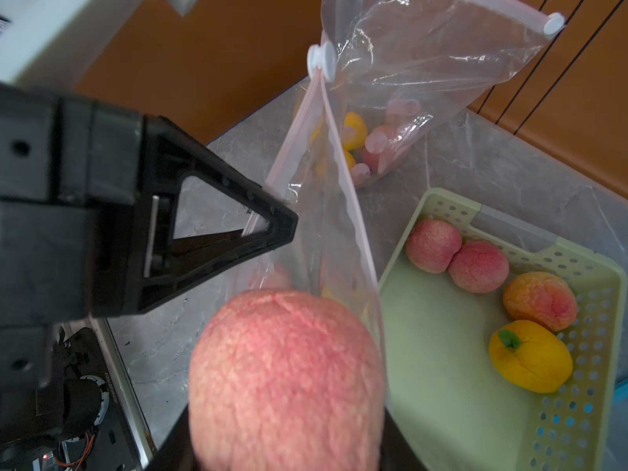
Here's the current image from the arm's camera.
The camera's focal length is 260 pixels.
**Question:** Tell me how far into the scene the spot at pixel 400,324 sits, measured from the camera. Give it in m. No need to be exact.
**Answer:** 0.37 metres or so.

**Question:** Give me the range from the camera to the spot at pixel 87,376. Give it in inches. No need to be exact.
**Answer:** That's 13 inches.

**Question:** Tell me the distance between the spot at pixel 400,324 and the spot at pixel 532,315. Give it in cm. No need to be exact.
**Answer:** Somewhere around 14 centimetres.

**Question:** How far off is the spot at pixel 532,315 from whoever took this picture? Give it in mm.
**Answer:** Its depth is about 330 millimetres.

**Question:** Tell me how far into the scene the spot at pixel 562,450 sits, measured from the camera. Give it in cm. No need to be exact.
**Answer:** 28 centimetres from the camera.

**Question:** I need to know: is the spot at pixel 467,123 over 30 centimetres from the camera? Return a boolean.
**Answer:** True

